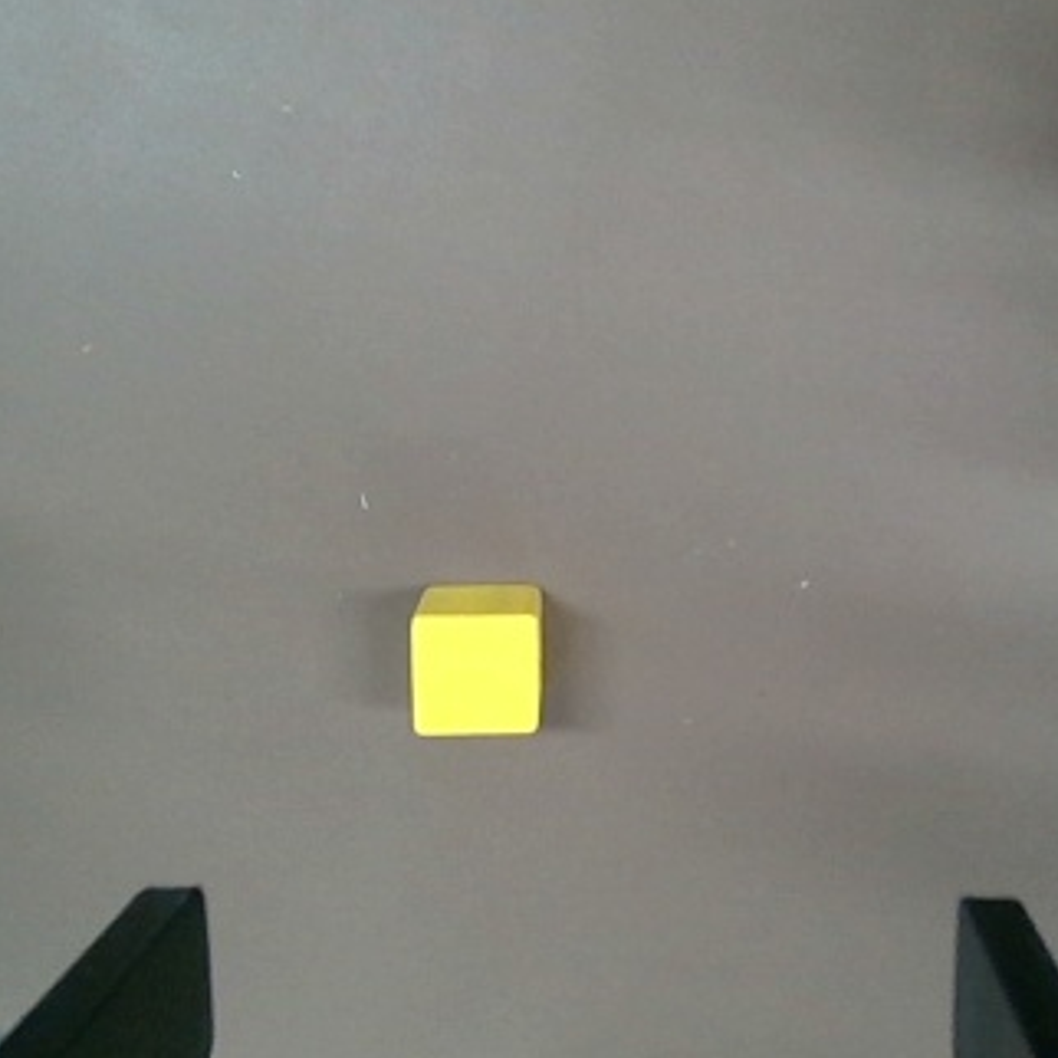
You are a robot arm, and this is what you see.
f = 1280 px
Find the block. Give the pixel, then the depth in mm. [478, 658], 503 millimetres
